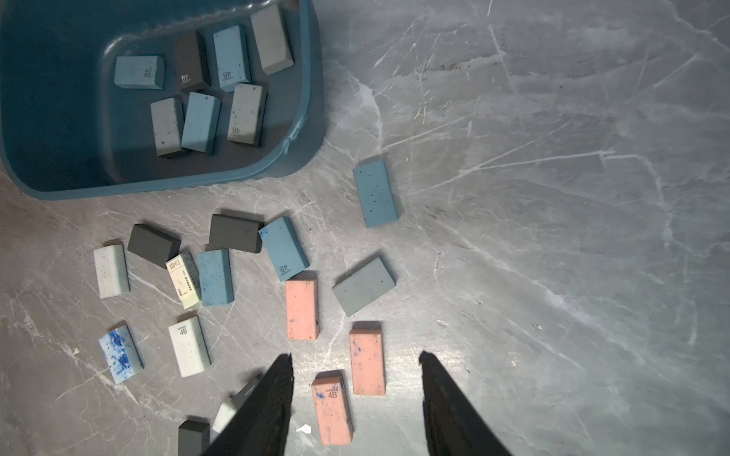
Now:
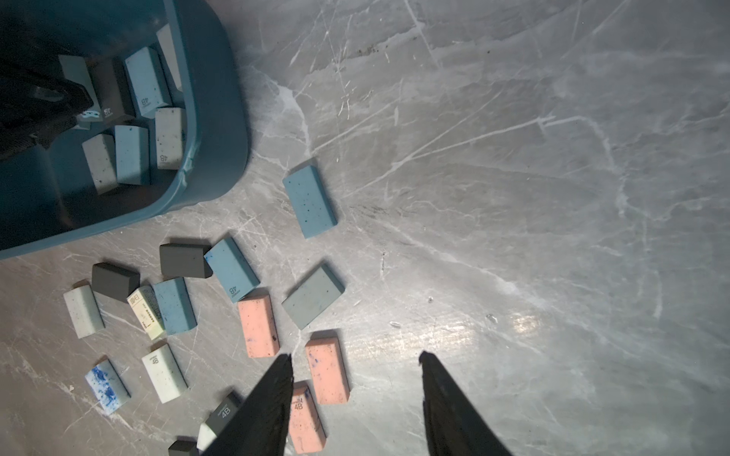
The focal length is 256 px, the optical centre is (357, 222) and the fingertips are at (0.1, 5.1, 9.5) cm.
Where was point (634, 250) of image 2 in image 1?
[675, 281]
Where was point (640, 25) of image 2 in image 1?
[696, 86]
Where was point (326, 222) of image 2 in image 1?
[391, 214]
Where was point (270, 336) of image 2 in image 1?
[314, 319]
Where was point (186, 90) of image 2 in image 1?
[305, 72]
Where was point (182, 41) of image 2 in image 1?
[308, 28]
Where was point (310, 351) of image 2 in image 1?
[355, 339]
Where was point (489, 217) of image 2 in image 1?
[545, 233]
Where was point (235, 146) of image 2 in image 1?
[315, 130]
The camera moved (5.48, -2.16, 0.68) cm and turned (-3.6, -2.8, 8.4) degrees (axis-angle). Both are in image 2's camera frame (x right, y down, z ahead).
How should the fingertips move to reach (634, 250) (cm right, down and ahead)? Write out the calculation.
Match in image 1: (675, 281)
Lens distortion: small
Corrected for the turn = (675, 281) rotated by (3.6, 2.8, -8.4) degrees = (711, 217)
Parallax in x = 711 - 634 = 77 px
Pixels from centre = 711 - 357 = 354 px
Depth = (focal length · move right - pixels from centre · move ahead) / parallax = (256 · 5.48 - 354 · 0.68) / 77 = (1402.88 - 240.72) / 77 = 1162.16 / 77 = 15.1 cm
Right of the camera = (x - centre x) · depth / focal length = (634 - 357) · 15.1 / 256 = 16.3 cm
Down from the camera = (y - centre y) · depth / focal length = (250 - 222) · 15.1 / 256 = 1.7 cm
From the fingertips = (right, down, depth) - fingertips = (16.3, 1.7, 15.1) - (0.1, 5.1, 9.5) = (16.2, -3.4, 5.6) cm
If I closed now, would that point be between the fingertips? no
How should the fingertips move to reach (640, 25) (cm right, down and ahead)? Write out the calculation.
Match in image 1: (696, 86)
Lens distortion: small
Corrected for the turn = (696, 86) rotated by (3.6, 2.8, -8.4) degrees = (721, -2)
Parallax in x = 721 - 640 = 81 px
Pixels from centre = 721 - 357 = 364 px
Depth = (focal length · move right - pixels from centre · move ahead) / parallax = (256 · 5.48 - 364 · 0.68) / 81 = (1402.88 - 247.52) / 81 = 1155.36 / 81 = 14.3 cm
Right of the camera ≈ 15.9 cm
Down from the camera ≈ -10.3 cm
From the fingertips = (right, down, depth) - fingertips = (15.9, -10.3, 14.3) - (0.1, 5.1, 9.5) = (15.8, -15.4, 4.8) cm
If I closed now, would that point be between the fingertips? no
